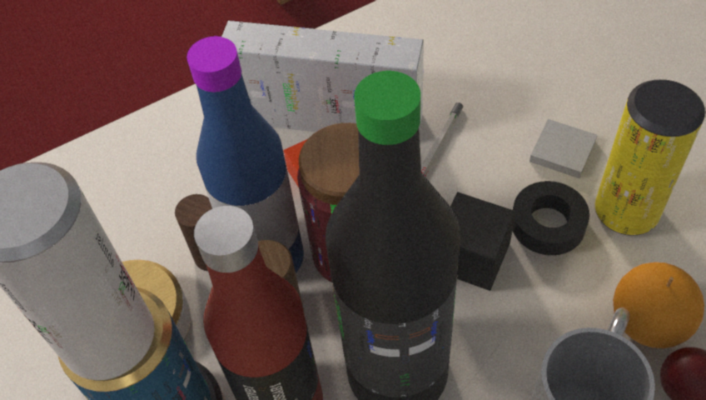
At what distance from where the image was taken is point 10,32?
6.925ft

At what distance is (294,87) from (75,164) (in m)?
0.217

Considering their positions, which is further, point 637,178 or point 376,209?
point 637,178

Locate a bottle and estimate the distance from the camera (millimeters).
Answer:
(253, 314), 451 millimeters

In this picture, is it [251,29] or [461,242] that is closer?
[461,242]

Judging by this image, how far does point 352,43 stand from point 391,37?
0.033 metres

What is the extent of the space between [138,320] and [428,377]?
20.4 cm

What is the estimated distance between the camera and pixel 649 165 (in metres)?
0.586

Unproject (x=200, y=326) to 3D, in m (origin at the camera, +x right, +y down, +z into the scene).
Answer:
(-0.120, 0.099, 0.640)

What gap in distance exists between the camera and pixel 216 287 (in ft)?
1.435

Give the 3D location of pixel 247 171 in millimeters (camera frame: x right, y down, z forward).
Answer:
(-70, -19, 539)

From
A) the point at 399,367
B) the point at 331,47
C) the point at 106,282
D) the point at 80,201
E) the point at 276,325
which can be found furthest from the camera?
the point at 331,47

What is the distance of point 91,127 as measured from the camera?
1904mm

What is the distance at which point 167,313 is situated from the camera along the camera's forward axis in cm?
47.4

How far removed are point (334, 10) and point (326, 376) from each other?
1601mm

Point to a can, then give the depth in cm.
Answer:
[648,155], 57.9 cm

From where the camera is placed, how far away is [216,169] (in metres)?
0.540

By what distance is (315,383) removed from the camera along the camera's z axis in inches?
21.91

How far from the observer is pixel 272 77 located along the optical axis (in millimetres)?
697
